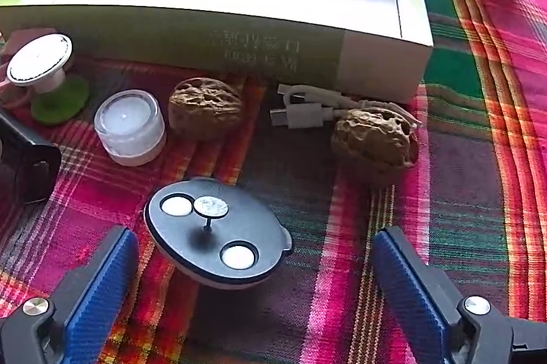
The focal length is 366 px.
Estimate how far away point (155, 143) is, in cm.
14.0
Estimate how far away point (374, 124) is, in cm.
12.0
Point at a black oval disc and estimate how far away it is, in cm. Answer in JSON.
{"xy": [216, 237], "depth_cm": 10.4}
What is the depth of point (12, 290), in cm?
10.8
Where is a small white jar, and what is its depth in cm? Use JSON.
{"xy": [130, 127], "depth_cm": 13.3}
